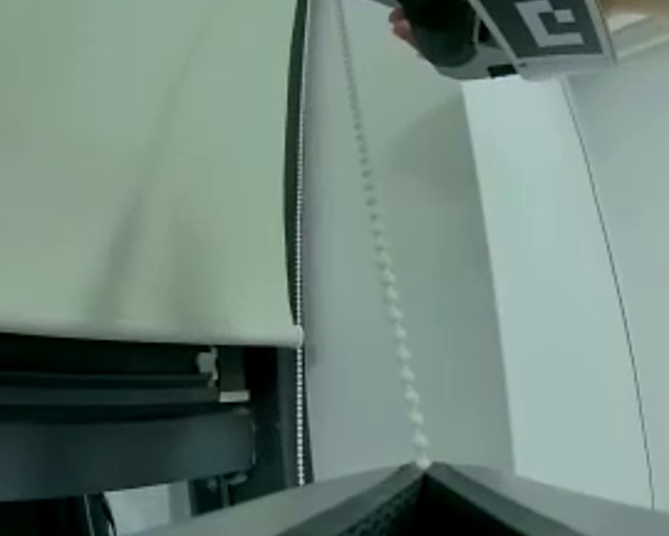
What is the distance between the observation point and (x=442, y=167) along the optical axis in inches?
12.00

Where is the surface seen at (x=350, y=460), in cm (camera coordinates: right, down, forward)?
(1.0, 18.9, 34.5)

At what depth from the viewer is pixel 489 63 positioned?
6.73 inches

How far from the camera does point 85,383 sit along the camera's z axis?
0.294 m

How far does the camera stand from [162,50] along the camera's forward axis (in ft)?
1.219

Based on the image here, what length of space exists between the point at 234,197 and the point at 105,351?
196mm

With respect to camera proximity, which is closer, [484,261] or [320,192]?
[484,261]

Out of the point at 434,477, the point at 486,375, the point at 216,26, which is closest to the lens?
the point at 434,477

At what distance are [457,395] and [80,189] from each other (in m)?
0.356

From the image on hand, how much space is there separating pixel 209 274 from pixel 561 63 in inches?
13.29

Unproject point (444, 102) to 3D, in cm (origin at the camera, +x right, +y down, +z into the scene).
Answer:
(9.4, -15.1, 31.4)

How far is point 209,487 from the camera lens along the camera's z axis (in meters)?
0.378

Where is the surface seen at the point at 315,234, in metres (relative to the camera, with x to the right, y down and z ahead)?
(-0.022, -0.039, 0.439)

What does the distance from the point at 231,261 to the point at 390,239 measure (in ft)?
0.540

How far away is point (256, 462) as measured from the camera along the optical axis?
379 mm

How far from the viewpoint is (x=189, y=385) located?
0.353 m

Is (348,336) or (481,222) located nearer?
(481,222)

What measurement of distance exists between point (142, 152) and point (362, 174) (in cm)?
21.8

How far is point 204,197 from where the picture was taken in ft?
1.261

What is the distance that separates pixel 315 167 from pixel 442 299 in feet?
0.834

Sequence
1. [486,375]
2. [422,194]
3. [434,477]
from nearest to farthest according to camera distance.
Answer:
1. [434,477]
2. [486,375]
3. [422,194]

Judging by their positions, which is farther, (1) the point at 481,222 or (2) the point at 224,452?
(2) the point at 224,452

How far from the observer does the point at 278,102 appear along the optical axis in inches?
18.43
